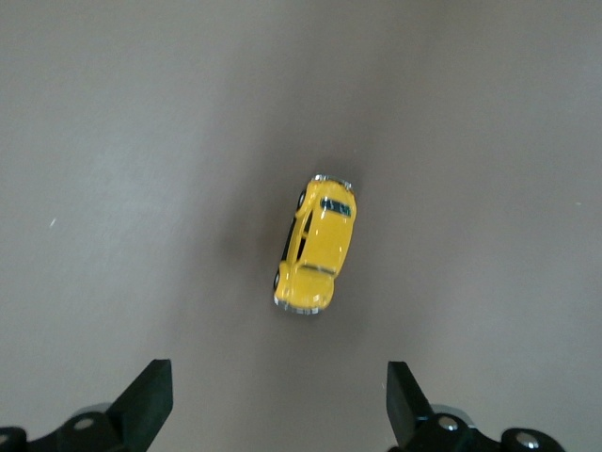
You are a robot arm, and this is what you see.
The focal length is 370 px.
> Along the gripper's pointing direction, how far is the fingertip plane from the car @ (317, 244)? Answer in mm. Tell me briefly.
I'd say 115 millimetres.
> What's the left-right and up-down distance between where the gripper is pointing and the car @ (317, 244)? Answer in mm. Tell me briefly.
Jog 20 millimetres to the right and 42 millimetres up.
